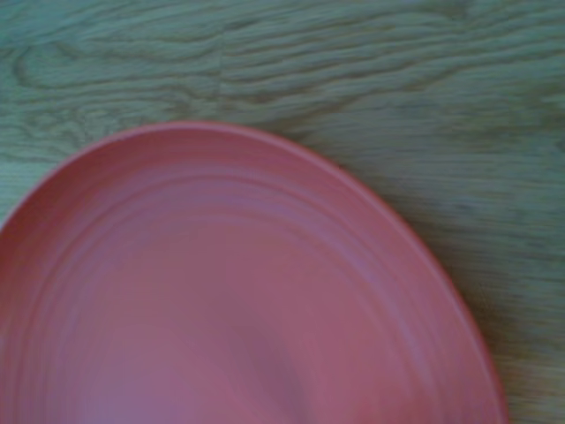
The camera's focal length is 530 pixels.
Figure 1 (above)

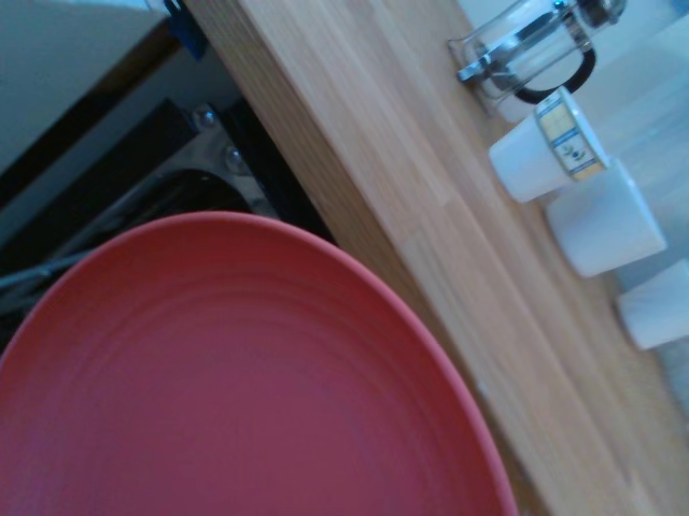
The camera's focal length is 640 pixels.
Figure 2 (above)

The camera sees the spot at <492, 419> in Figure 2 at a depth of 31.3 centimeters.
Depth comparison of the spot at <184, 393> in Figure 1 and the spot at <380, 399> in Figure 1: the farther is the spot at <184, 393> in Figure 1.
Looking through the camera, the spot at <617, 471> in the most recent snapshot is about 41.1 centimeters away.
